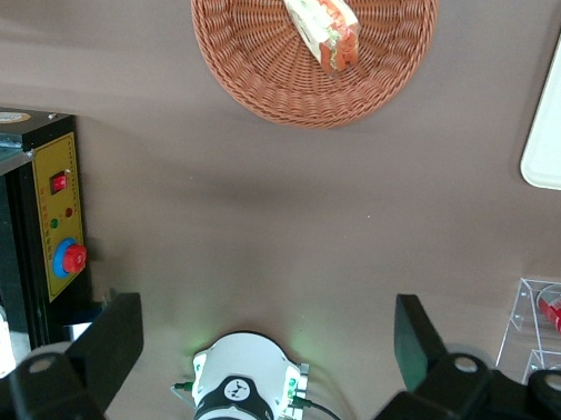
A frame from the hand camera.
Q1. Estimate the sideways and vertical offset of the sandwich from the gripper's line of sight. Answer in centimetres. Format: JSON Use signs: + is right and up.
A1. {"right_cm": 2.8, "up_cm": 15.9}

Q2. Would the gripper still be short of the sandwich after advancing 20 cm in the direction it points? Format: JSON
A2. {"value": true}

